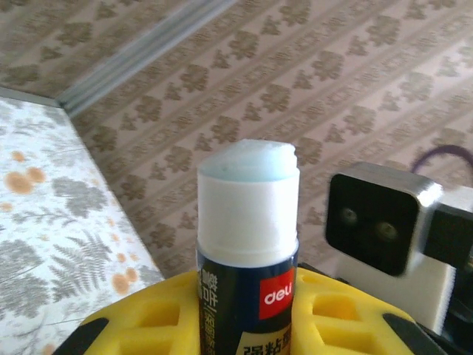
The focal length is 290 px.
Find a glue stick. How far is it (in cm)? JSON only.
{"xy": [248, 181], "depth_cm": 5.9}
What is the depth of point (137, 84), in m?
0.696
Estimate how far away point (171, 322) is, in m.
0.063
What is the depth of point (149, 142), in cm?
70.4
